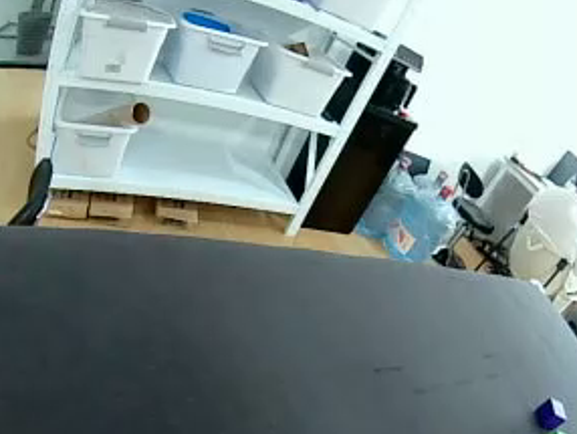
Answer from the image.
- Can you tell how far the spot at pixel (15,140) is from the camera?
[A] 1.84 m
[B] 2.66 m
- [A] 1.84 m
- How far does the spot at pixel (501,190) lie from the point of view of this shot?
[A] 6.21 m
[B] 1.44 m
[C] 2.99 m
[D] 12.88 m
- [C] 2.99 m
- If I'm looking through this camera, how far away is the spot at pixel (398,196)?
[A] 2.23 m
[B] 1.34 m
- [A] 2.23 m
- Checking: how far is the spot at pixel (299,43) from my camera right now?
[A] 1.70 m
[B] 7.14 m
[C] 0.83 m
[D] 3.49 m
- [A] 1.70 m
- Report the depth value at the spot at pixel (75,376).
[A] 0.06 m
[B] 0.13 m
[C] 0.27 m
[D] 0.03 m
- [C] 0.27 m
